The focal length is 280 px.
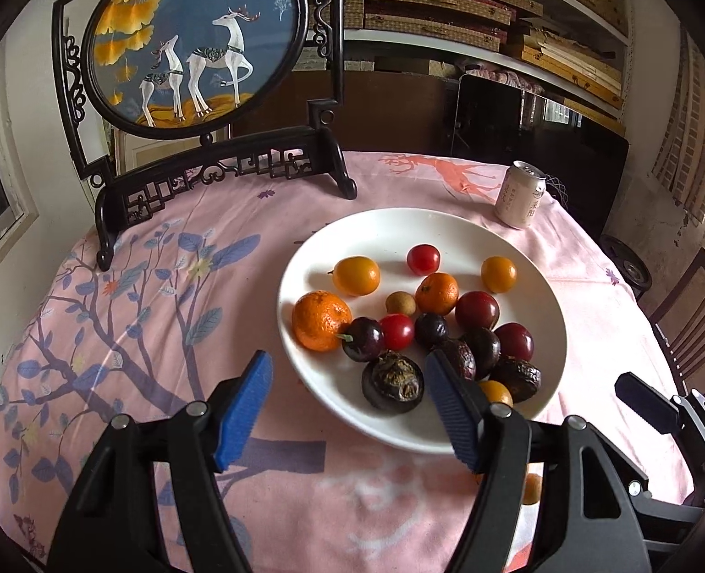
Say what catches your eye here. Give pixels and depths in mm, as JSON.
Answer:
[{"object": "white plate", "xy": [361, 233], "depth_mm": 291}, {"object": "pink-clothed table", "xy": [118, 311], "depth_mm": 231}, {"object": "black stand", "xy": [196, 63], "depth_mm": 228}, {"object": "drink can", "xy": [520, 194], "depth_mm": 325}, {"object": "dark passion fruit", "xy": [392, 380], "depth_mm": 168}]

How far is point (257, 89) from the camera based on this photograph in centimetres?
29.4

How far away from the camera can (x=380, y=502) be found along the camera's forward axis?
142 mm

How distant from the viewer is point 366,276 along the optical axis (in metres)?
0.232

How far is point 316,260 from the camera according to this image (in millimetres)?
258

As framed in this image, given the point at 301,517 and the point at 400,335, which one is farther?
the point at 400,335

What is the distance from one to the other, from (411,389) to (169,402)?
0.603ft

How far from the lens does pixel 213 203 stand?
37.2cm

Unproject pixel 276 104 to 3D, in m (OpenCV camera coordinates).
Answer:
(-0.286, -0.692, 0.884)

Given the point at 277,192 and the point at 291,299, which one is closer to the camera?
the point at 291,299

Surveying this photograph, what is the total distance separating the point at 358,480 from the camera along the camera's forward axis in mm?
152

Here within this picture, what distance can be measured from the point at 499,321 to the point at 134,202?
19.32 inches

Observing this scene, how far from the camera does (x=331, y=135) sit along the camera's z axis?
1.209ft

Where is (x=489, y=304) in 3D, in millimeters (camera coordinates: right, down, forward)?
(110, 15, 208)

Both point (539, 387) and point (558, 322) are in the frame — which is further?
point (558, 322)

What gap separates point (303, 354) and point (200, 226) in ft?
0.827

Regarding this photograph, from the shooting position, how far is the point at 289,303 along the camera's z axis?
0.699ft

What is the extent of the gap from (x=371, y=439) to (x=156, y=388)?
177mm
